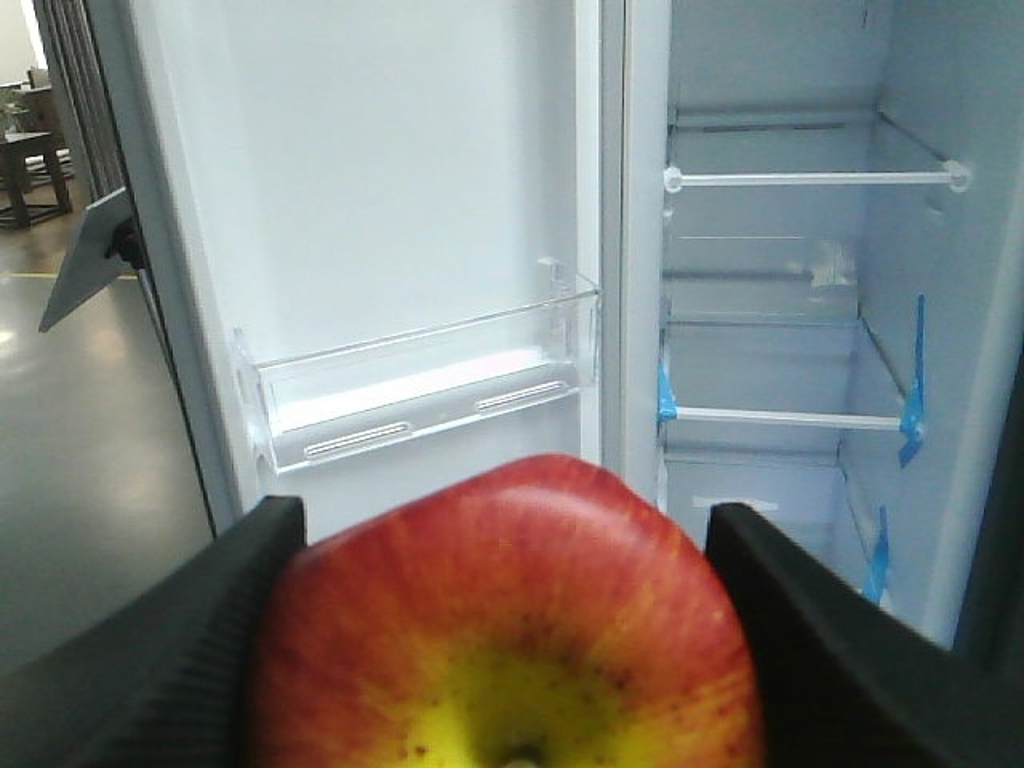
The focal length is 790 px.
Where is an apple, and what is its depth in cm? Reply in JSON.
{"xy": [520, 620], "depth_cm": 8.8}
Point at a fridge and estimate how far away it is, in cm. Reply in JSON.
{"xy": [695, 247], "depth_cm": 115.5}
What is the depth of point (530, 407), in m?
0.683
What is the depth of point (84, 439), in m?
2.814
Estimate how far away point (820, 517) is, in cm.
134.9
